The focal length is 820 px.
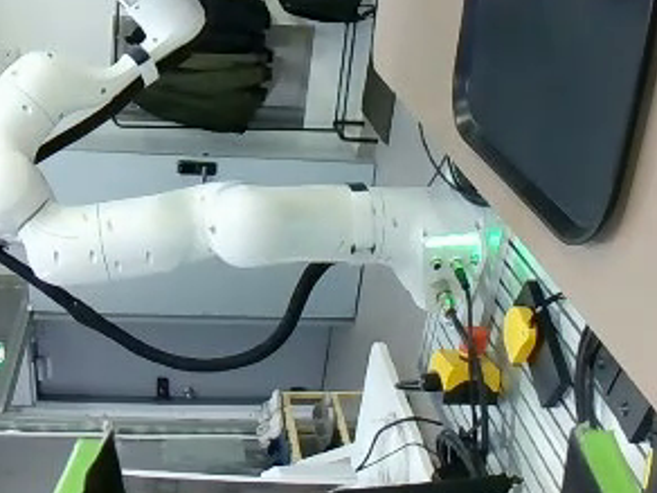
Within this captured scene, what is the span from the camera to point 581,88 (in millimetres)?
586

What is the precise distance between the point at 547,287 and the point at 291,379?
462.1cm

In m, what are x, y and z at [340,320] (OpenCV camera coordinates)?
(0.081, 0.484, 5.258)

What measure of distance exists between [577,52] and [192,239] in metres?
0.610

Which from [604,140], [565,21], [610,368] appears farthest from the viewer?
[610,368]

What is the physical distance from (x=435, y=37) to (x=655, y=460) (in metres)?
0.543

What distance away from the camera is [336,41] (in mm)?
4409

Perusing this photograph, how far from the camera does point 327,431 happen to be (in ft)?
11.921

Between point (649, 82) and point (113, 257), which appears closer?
point (649, 82)

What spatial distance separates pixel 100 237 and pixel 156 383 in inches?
171.76

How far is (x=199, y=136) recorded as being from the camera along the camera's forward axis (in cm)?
436.8

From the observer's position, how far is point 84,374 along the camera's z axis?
16.731 feet

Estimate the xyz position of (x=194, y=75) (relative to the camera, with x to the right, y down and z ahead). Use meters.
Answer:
(-0.681, -0.868, 4.014)

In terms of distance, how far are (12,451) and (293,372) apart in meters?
2.136

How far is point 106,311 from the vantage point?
463.4 cm

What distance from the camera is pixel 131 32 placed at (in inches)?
161.36

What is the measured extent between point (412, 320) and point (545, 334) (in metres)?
3.009

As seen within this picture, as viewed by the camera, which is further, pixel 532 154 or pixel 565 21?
pixel 532 154

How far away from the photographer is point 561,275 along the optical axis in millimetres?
621

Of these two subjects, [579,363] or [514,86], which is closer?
[514,86]

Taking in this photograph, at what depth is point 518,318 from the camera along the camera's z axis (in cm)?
95.0

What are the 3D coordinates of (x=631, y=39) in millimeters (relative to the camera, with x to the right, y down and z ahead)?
(206, -139, 510)

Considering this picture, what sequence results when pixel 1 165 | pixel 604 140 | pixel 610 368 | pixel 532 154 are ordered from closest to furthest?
1. pixel 604 140
2. pixel 532 154
3. pixel 610 368
4. pixel 1 165
